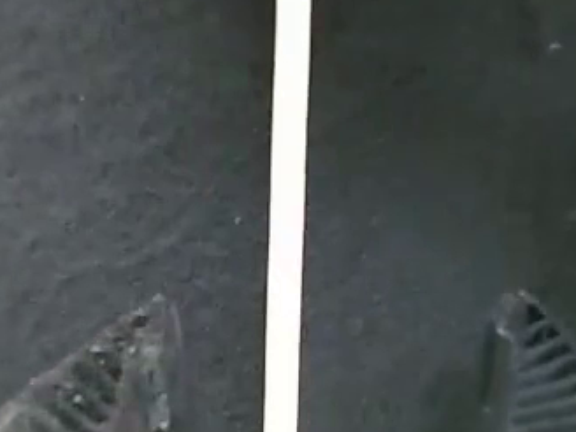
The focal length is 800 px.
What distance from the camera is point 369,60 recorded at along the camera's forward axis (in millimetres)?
143

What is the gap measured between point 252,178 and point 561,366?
59mm

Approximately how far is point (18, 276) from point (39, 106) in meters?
0.030

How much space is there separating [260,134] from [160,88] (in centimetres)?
1.9

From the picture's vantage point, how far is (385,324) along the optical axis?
14.7cm

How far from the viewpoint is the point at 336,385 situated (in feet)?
0.480

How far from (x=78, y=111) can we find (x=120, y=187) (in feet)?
0.049

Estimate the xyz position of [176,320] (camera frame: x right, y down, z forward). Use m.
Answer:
(-0.020, 0.019, 0.140)

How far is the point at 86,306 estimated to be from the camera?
0.138 m

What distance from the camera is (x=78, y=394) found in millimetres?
104

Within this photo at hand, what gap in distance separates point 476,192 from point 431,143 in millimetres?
12

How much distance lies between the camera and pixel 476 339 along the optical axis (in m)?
0.150

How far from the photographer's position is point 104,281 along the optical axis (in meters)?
0.138

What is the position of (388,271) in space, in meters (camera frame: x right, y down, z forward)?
(0.018, 0.010, 0.147)

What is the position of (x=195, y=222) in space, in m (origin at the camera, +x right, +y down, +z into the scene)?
(-0.016, 0.001, 0.140)

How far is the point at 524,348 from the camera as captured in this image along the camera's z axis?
0.117 m

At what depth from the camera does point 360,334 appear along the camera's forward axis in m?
0.146
